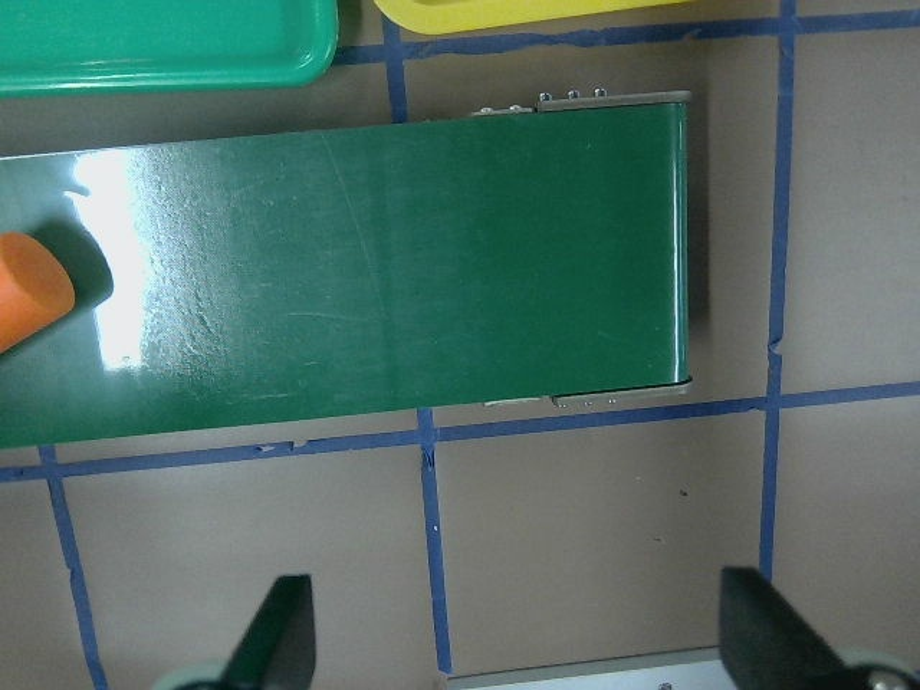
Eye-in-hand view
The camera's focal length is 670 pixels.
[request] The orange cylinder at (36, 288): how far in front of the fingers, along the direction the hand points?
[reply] Approx. 16.9 cm.
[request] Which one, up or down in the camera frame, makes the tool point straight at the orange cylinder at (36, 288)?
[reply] Up.
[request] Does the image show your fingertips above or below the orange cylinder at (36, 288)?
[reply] Below.
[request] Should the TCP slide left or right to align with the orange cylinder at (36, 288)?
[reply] Left.
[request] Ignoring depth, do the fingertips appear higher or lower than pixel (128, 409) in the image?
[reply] Lower.
